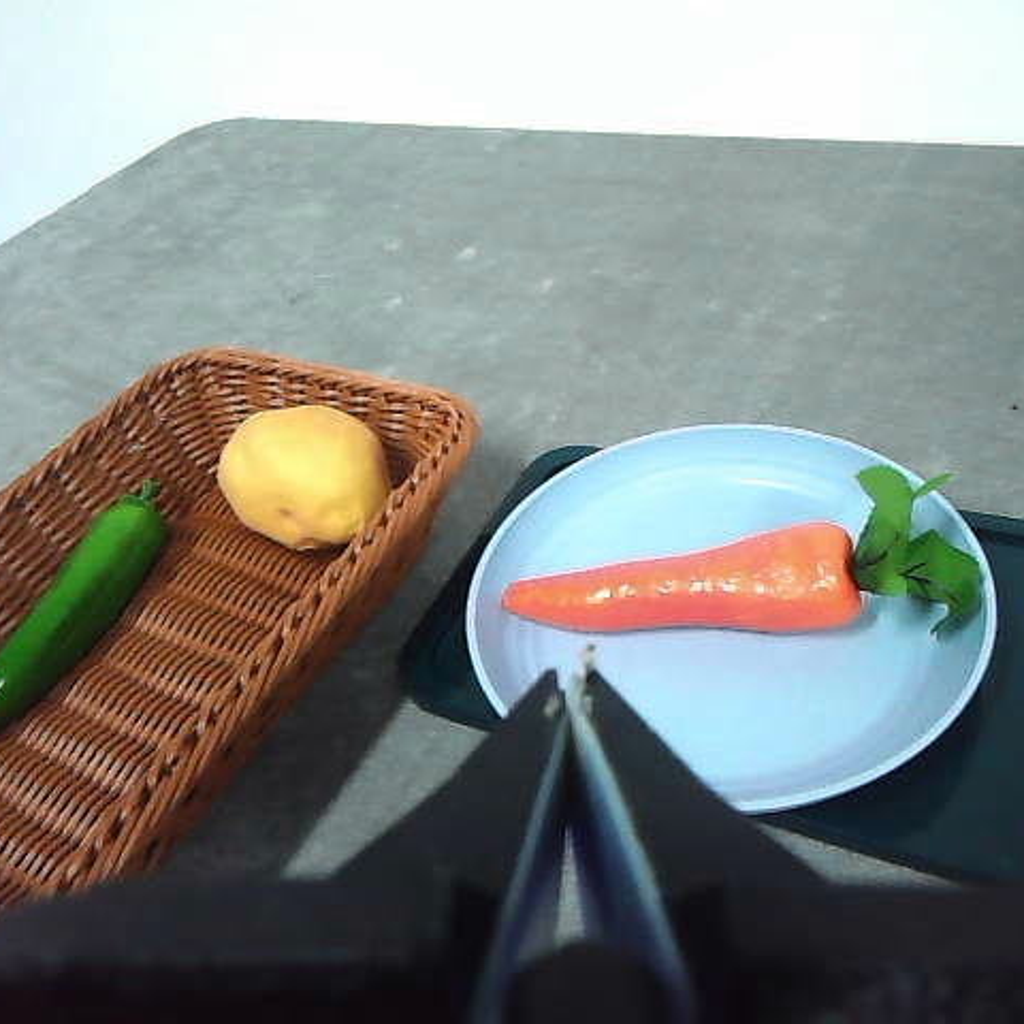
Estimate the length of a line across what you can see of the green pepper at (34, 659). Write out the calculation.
True span ≈ 2.7 cm
Opposite edges: (9, 637), (59, 681)
Span in pixels = √((59 − 9)² + (681 − 637)²) = 67 px
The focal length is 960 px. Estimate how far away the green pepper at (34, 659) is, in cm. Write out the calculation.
Depth = focal length × true span ÷ span in pixels = 960 × 2.7 ÷ 67 = 38.7 cm
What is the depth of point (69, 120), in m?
1.05
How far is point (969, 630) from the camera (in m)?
0.35
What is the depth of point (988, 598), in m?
0.35
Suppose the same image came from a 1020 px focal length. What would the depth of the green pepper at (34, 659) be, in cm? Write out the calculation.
Depth = focal length × true span ÷ span in pixels = 1020 × 2.7 ÷ 67 = 41.1 cm
